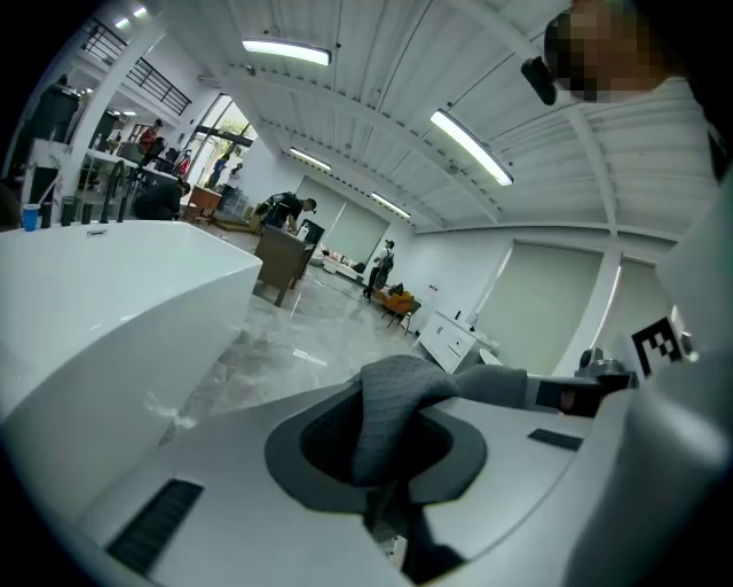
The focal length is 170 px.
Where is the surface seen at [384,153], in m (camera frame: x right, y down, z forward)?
(0.266, -2.680, 2.709)

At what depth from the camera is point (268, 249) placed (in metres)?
1.543

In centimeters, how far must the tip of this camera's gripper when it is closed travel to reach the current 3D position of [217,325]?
91.4

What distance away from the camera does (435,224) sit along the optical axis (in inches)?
162.33

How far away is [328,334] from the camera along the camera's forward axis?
1.788 m

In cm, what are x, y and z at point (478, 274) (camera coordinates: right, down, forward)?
(195.9, -38.3, 283.6)

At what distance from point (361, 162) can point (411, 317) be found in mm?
3704

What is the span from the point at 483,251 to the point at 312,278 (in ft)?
11.426

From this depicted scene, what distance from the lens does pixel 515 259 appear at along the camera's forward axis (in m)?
2.332

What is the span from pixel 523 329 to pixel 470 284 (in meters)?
1.257

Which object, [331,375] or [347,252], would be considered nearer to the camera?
[331,375]

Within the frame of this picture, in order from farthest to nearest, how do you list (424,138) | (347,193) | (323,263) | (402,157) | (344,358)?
(323,263), (347,193), (402,157), (424,138), (344,358)

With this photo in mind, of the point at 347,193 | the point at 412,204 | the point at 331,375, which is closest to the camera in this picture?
the point at 331,375

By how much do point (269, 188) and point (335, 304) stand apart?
424.1 centimetres

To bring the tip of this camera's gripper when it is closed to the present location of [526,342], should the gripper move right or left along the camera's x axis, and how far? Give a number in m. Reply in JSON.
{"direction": "right", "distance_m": 2.050}

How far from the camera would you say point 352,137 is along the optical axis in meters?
2.585

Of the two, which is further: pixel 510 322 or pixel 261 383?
pixel 510 322

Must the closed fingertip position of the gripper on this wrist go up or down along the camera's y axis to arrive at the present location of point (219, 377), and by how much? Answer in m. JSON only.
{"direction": "down", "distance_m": 0.374}

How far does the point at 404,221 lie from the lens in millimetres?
4981

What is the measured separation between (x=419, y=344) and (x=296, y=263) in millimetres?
2457

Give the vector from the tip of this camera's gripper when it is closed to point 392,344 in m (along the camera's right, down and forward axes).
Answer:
(0.312, 0.652, 2.324)

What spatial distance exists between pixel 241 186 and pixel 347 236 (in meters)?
3.730

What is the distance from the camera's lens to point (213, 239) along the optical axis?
880 mm

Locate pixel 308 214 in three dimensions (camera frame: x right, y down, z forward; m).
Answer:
(-1.743, -2.296, 4.513)

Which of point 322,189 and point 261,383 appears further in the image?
point 322,189

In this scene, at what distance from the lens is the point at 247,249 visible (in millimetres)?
3007

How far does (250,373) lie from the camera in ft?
2.740
